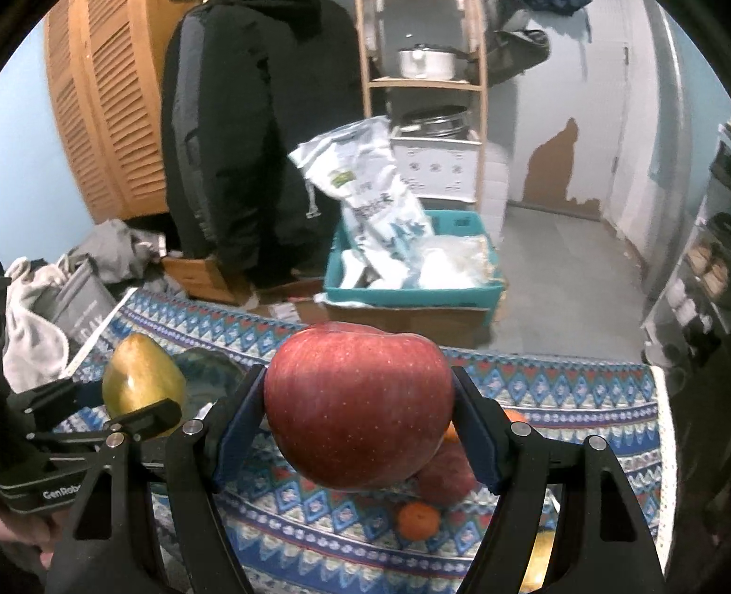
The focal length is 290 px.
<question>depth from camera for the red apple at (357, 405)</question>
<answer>I'd estimate 7.7 cm.</answer>
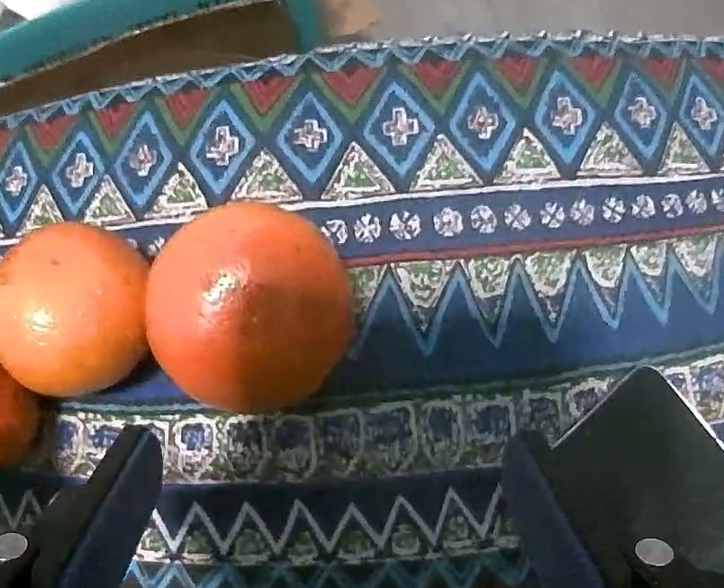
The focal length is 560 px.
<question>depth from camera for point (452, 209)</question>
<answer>I'd estimate 21.5 cm.</answer>
